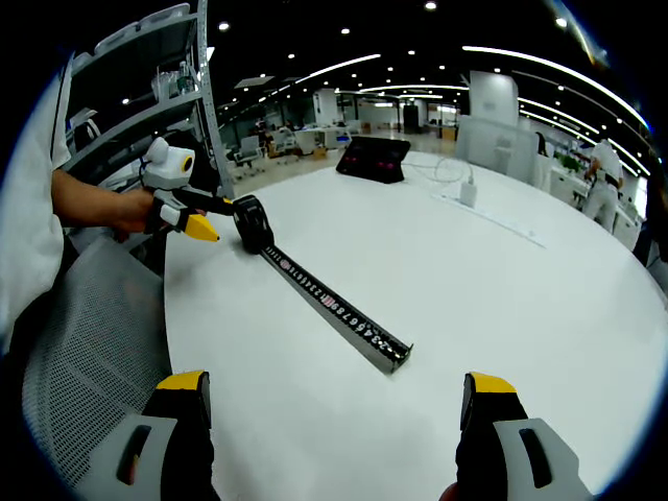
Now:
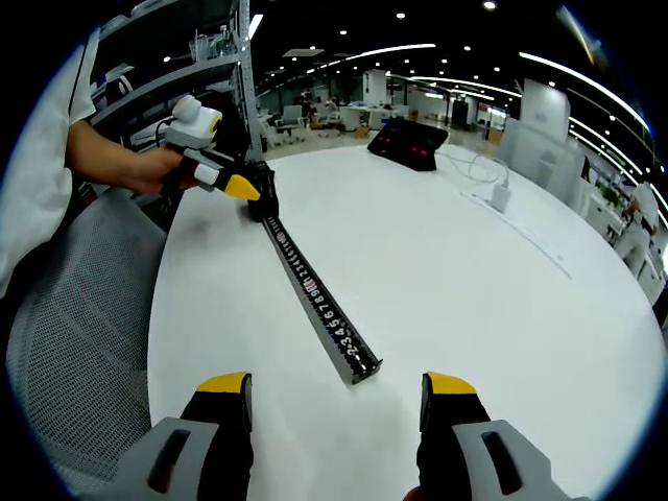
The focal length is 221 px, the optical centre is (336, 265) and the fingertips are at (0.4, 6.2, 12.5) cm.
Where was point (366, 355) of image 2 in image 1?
[396, 345]
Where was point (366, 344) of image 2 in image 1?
[394, 337]
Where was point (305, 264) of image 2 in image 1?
[317, 284]
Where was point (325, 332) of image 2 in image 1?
[355, 337]
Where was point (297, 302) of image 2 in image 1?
[320, 317]
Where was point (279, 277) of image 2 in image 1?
[294, 299]
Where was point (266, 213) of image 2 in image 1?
[263, 244]
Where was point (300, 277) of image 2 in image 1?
[315, 295]
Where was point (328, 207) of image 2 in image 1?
[318, 230]
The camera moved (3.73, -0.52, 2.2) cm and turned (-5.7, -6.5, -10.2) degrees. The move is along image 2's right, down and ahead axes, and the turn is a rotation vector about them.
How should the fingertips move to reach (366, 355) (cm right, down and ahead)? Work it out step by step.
Same point in image 1: (396, 345)
Lens distortion: small
Without the rotation = (396, 345) rotated by (5.7, 6.5, 10.2) degrees = (408, 335)
Shift in x = 408 − 366 = 42 px
Pixels from centre = 408 − 336 = 72 px
Depth = (focal length × move right − pixels from centre × move ahead) / shift = (221 × 3.73 − 72 × 2.2) / 42 = (824.33 − 158.4) / 42 = 665.93 / 42 = 15.9 cm
Right of the camera ≈ 2.3 cm
Down from the camera ≈ 6.9 cm
From the fingertips = (right, down, depth) − fingertips = (2.3, 6.9, 15.9) − (0.4, 6.2, 12.5) = (1.9, 0.7, 3.4) cm
Between the fingers? no
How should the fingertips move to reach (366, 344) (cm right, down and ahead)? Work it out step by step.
Same point in image 1: (394, 337)
Lens distortion: small
Without the rotation = (394, 337) rotated by (5.7, 6.5, 10.2) degrees = (407, 327)
Shift in x = 407 − 366 = 41 px
Pixels from centre = 407 − 336 = 71 px
Depth = (focal length × move right − pixels from centre × move ahead) / shift = (221 × 3.73 − 71 × 2.2) / 41 = (824.33 − 156.2) / 41 = 668.13 / 41 = 16.3 cm
Right of the camera ≈ 2.3 cm
Down from the camera ≈ 6.2 cm
From the fingertips = (right, down, depth) − fingertips = (2.3, 6.2, 16.3) − (0.4, 6.2, 12.5) = (1.9, 0.0, 3.8) cm
Between the fingers? no
